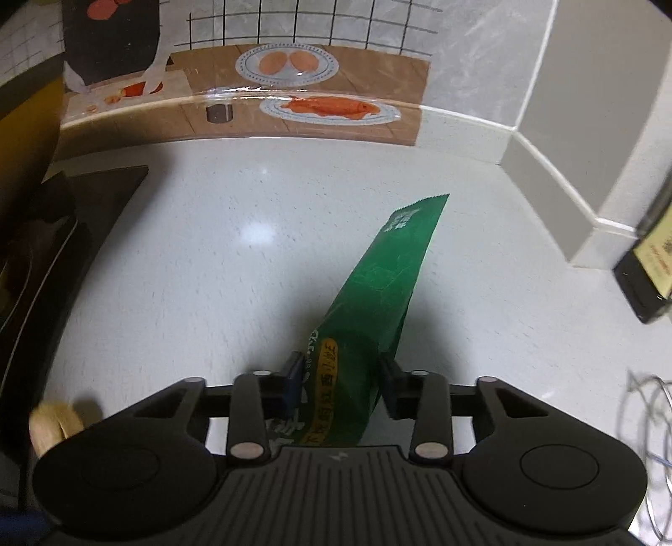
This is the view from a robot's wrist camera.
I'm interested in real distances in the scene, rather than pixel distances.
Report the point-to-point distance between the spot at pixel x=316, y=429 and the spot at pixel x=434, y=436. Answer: 6.5 centimetres
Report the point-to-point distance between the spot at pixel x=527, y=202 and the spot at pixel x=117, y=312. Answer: 43.7 centimetres
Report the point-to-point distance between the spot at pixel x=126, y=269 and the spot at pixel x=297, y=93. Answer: 26.9 centimetres
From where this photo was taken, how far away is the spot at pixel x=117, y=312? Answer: 17.9 centimetres
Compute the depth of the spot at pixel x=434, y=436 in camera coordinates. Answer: 6.0 centimetres
